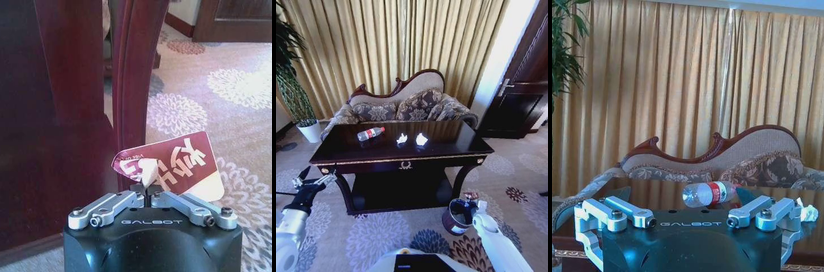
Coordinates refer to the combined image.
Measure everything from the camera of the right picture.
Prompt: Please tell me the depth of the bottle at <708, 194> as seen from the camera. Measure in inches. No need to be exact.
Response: 24 inches

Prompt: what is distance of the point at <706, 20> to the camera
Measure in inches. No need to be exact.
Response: 99 inches

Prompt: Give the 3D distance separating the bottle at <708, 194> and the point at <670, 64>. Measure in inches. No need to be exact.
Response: 84 inches

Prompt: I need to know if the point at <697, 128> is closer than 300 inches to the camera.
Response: Yes

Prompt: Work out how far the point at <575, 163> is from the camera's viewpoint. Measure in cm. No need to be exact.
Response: 244 centimetres

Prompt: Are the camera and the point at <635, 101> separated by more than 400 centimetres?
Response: No

